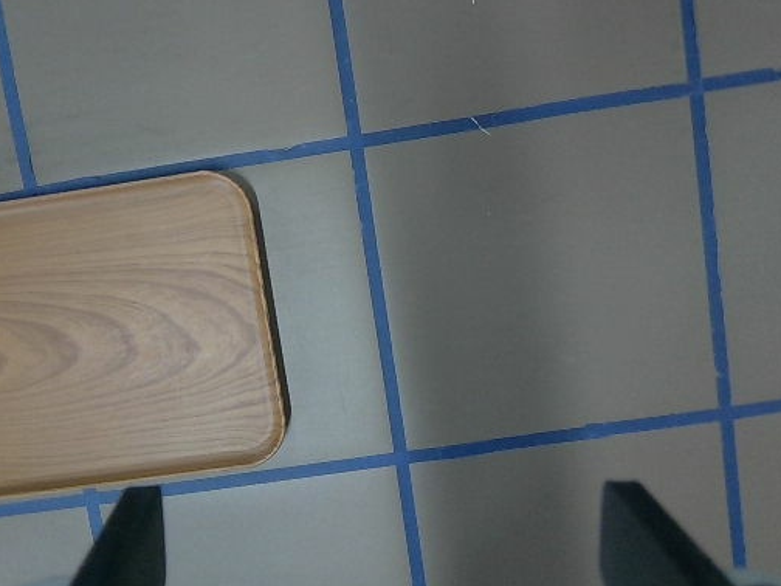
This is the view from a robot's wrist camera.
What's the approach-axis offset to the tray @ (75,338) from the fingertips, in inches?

14.9

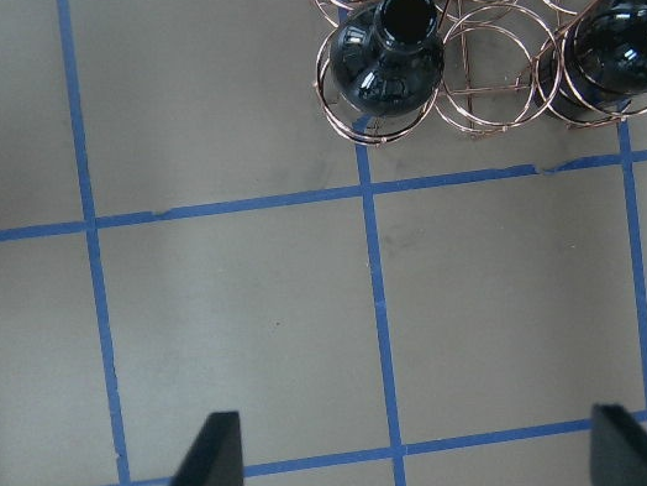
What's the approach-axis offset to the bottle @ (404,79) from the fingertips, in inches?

7.2

